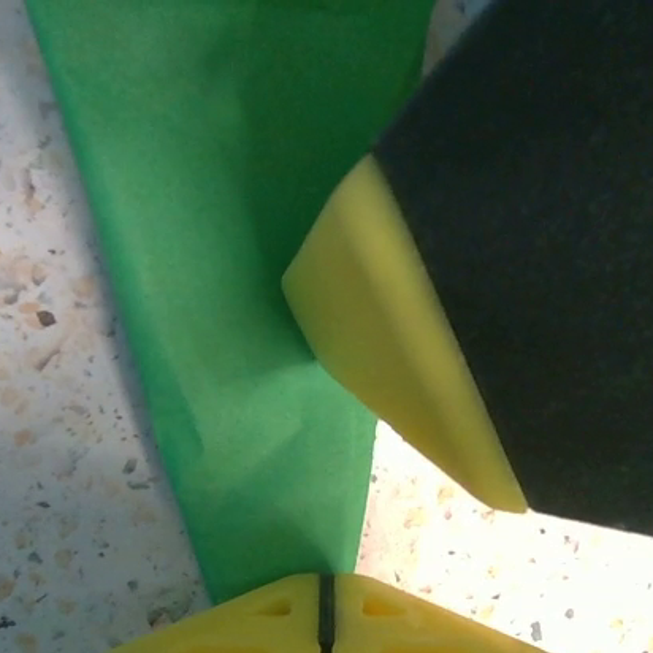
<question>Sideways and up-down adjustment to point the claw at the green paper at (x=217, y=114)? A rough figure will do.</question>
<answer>The move is 15 millimeters to the left and 67 millimeters up.</answer>
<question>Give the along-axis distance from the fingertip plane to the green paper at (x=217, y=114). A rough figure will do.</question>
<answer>Looks like 19 millimeters.</answer>
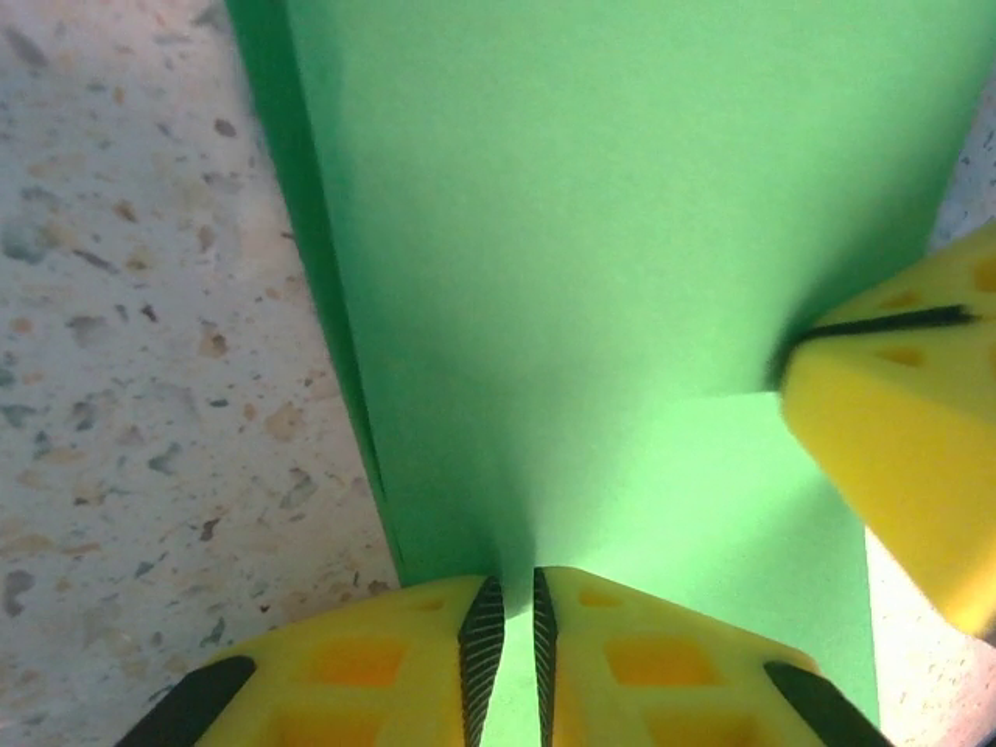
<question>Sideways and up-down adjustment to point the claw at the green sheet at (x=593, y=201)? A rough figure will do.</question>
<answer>The move is 10 millimeters to the right and 58 millimeters up.</answer>
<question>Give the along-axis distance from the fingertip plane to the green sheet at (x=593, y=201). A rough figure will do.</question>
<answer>Looks like 10 millimeters.</answer>
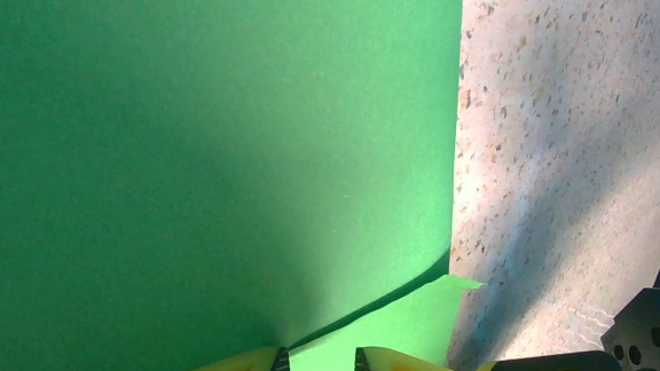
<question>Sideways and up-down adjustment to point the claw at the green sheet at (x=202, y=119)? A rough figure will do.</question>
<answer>The move is 17 millimeters to the left and 54 millimeters up.</answer>
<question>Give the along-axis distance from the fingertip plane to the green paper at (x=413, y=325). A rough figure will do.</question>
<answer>Looks like 33 millimeters.</answer>
